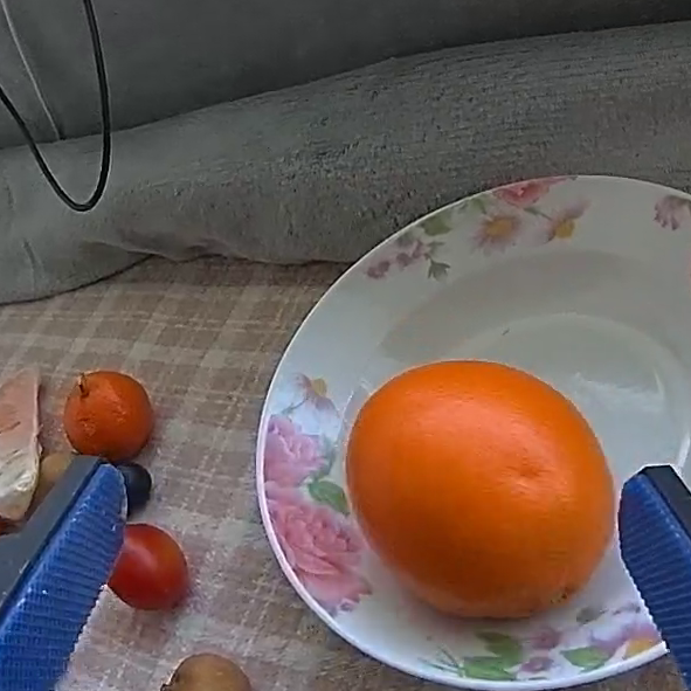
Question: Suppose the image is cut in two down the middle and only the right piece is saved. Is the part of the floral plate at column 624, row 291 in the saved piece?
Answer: yes

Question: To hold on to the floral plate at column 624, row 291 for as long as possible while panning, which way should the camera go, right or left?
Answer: right

